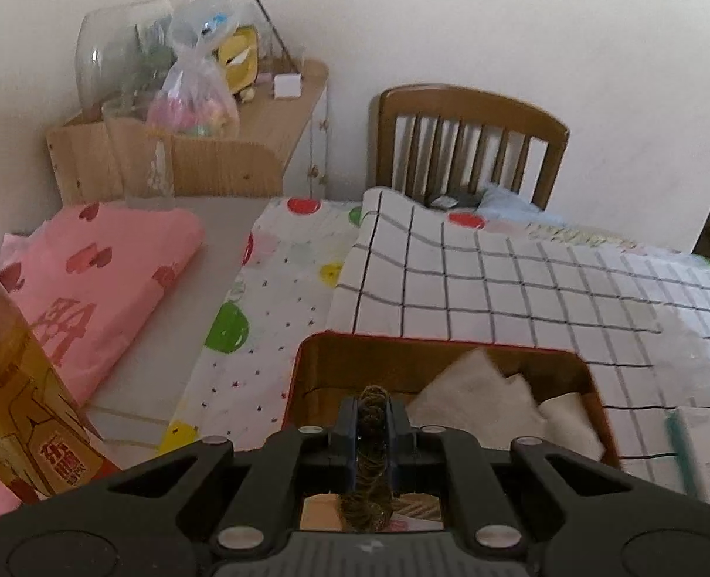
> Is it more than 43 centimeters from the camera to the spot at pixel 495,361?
No
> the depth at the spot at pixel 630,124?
100.8 centimeters
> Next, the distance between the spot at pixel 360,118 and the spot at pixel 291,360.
89.7 centimeters
